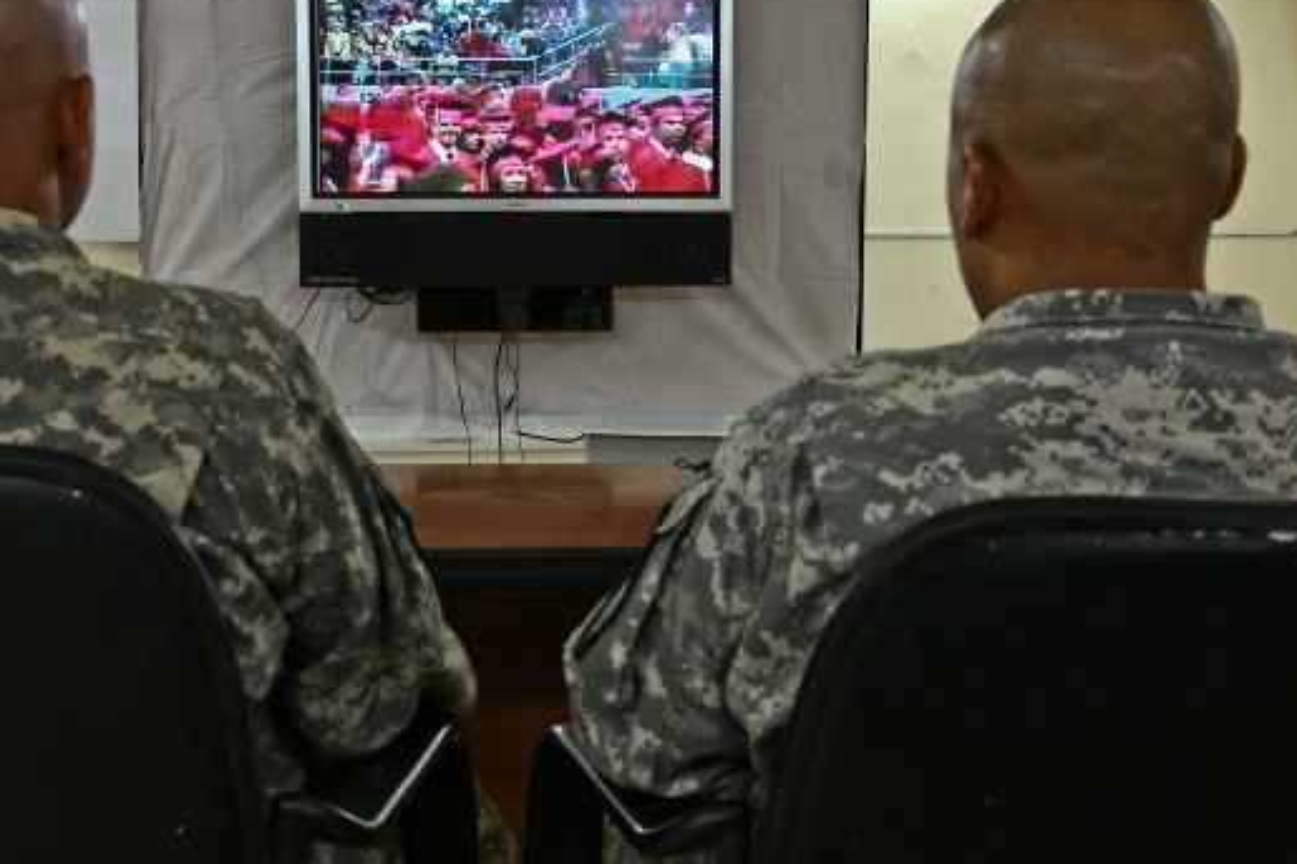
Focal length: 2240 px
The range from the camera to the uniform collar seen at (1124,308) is 1.29 m.
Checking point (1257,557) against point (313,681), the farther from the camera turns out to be point (313,681).
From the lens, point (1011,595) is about 1.18 m away.
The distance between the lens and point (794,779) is 1.21 m.
